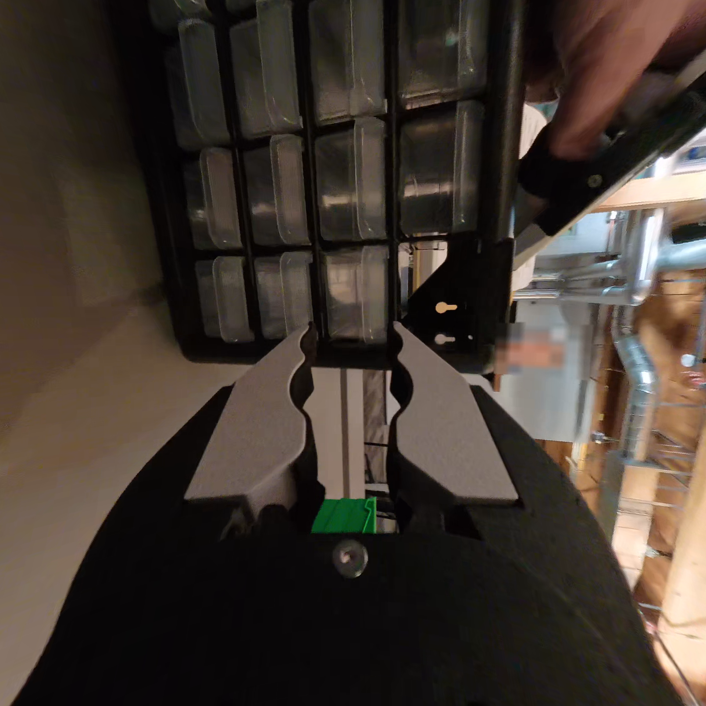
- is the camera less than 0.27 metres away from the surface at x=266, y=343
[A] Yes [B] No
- A
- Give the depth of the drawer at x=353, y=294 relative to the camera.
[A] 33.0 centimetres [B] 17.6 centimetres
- B
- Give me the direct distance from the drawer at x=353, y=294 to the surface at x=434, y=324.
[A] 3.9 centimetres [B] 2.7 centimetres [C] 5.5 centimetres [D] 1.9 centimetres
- C
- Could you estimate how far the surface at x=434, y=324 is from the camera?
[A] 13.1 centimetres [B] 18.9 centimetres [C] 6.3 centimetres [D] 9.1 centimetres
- B
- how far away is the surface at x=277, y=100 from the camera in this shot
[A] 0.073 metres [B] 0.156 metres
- B
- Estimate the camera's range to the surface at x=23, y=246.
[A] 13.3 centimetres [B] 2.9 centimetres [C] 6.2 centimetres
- A
